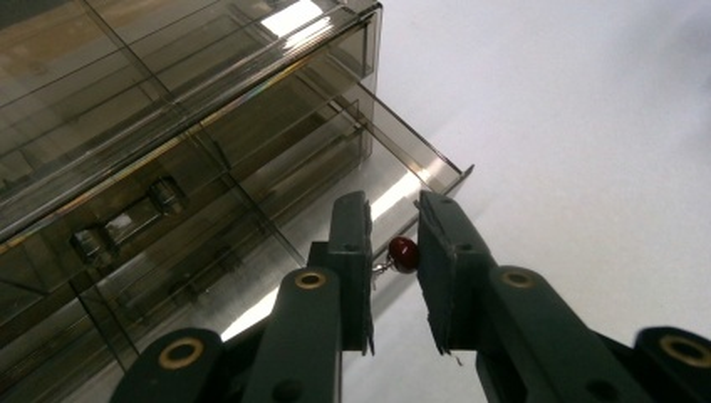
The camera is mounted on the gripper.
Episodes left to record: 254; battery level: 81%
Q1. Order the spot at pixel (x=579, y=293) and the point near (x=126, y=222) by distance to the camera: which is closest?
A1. The point near (x=126, y=222).

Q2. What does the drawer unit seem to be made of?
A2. Clear, tinted plastic

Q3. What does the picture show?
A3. A dark two-fingered gripper is at a small, shiny dark red bead-like item beside a see-through, smoky-tinted drawer unit on a white surface.

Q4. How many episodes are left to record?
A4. 254 episodes

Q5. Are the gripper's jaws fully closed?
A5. No, they're partly open

